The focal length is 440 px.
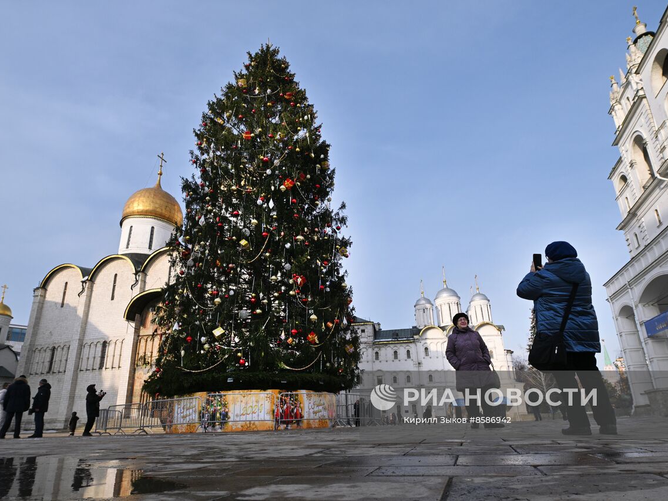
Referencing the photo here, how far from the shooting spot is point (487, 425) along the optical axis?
6299 millimetres

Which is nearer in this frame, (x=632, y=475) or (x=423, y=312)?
(x=632, y=475)

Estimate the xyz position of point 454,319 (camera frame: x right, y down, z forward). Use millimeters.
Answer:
(2011, 1144, 7159)

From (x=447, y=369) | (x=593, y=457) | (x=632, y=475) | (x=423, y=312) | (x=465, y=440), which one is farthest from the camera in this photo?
(x=423, y=312)

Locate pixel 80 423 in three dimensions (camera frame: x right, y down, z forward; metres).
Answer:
(-15.01, 10.27, 26.86)

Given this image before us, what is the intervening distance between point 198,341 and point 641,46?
25872 mm

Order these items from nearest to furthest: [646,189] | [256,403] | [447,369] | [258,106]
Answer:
[256,403] → [258,106] → [646,189] → [447,369]

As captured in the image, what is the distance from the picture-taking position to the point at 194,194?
13.8 metres

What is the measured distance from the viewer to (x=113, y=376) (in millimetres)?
26926

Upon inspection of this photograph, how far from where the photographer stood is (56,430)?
85.7 ft

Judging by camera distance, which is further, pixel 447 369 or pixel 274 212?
pixel 447 369

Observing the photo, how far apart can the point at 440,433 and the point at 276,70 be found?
1410 cm

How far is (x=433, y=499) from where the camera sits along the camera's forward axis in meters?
1.23

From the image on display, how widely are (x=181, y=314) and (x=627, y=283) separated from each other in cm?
1809

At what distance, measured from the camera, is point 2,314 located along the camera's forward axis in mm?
45643

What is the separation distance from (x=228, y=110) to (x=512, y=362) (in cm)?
5281

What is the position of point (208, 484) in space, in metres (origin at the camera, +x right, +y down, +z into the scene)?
(-0.49, 0.92, 1.75)

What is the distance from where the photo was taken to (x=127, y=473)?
2285 millimetres

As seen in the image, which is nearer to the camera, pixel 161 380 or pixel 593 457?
pixel 593 457

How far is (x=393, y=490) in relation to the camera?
143 cm

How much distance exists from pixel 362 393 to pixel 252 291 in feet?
138

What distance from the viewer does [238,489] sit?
158 centimetres

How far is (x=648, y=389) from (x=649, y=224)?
8.51m
